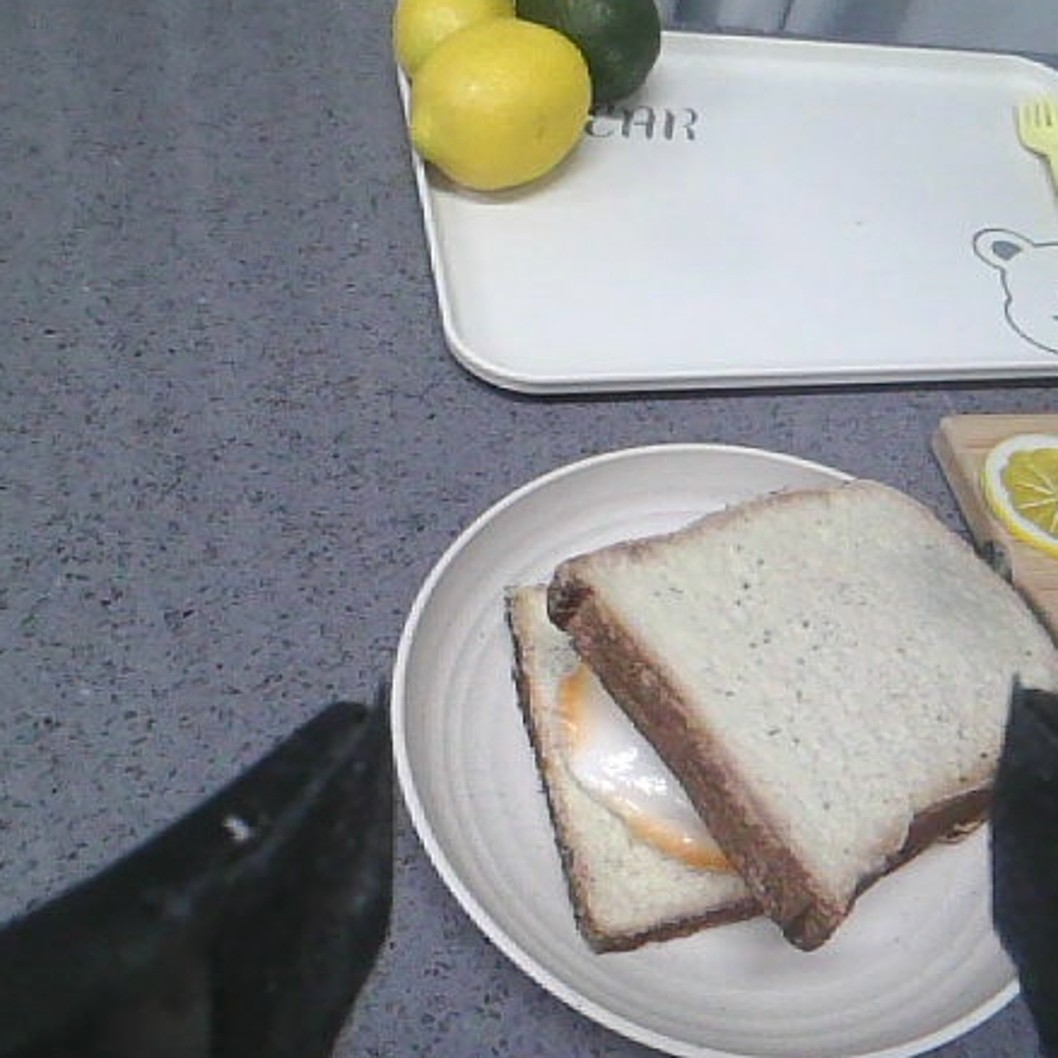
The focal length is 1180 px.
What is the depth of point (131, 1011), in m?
0.067
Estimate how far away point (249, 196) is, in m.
0.482
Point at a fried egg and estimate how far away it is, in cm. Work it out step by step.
Location: (615, 765)
Opposite edges: (559, 695), (694, 865)
Apparent size = sqrt((694 - 559)**2 + (865 - 695)**2) = 217 px
True size ~ 5.7 cm
Depth = focal length * true size / apparent size = 1180 * 5.7 / 217 = 31.0 cm
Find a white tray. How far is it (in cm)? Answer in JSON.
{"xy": [796, 213], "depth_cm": 55.2}
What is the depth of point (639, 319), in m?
0.474
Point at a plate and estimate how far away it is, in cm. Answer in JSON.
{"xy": [914, 970], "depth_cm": 31.2}
